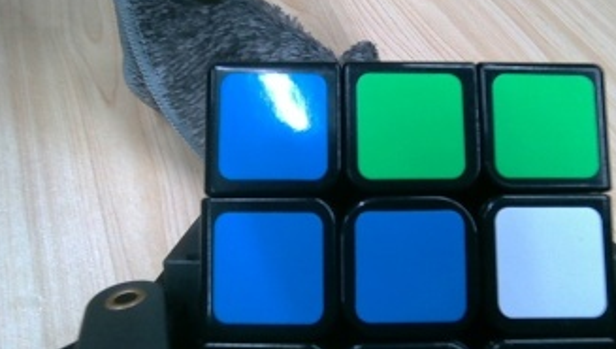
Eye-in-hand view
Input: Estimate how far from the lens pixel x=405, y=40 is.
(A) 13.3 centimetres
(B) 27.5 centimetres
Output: B
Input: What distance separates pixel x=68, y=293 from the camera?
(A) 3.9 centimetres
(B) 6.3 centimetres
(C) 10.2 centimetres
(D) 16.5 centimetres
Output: D
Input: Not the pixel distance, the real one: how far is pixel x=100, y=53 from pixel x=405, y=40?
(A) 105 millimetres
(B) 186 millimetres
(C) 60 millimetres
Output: B
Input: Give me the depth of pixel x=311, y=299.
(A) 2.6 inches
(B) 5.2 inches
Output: A
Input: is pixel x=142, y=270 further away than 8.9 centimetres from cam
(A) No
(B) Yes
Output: B
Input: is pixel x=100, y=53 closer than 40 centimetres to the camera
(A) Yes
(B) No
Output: A
